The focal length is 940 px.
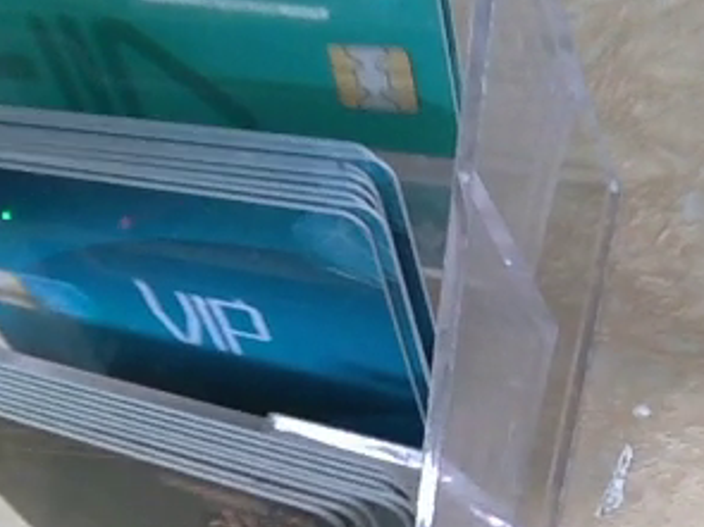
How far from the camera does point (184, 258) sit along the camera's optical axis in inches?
4.95

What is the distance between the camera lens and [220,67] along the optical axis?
126 millimetres

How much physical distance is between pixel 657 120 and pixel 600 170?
0.012 meters

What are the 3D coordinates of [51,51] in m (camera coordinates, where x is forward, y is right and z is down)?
(0.140, -0.043, -0.030)

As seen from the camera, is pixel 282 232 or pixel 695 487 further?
pixel 695 487

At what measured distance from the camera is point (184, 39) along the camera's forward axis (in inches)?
4.96

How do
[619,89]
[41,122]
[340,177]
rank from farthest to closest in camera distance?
[619,89]
[41,122]
[340,177]

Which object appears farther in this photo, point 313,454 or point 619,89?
point 619,89

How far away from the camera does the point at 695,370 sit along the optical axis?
143mm

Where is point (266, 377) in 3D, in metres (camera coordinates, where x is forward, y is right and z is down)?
(0.136, -0.012, 0.017)

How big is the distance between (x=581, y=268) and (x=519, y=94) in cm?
4.7

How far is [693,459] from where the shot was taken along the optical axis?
0.465 ft

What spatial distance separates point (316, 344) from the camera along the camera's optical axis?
0.409 ft

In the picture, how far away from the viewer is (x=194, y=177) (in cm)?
11.6

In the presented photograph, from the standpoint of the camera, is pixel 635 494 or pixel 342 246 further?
pixel 635 494

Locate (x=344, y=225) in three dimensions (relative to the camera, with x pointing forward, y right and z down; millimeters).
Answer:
(106, -1, -4)

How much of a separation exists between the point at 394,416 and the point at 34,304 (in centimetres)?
6.5

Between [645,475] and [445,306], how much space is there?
0.059 metres

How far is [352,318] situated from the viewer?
0.117 meters

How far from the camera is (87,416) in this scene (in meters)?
0.132

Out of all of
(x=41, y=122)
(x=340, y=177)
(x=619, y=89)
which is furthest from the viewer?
(x=619, y=89)

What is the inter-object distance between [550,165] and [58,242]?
0.232 ft
